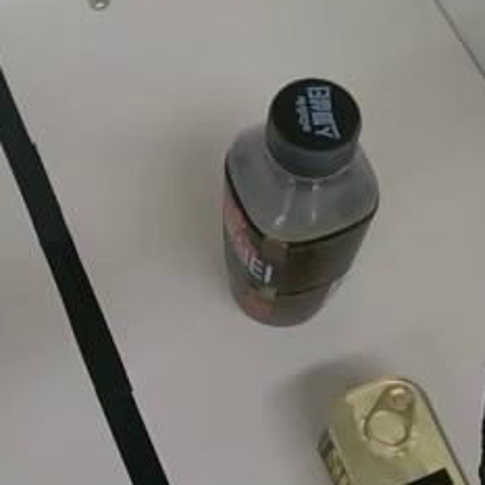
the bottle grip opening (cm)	7
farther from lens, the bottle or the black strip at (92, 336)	black strip
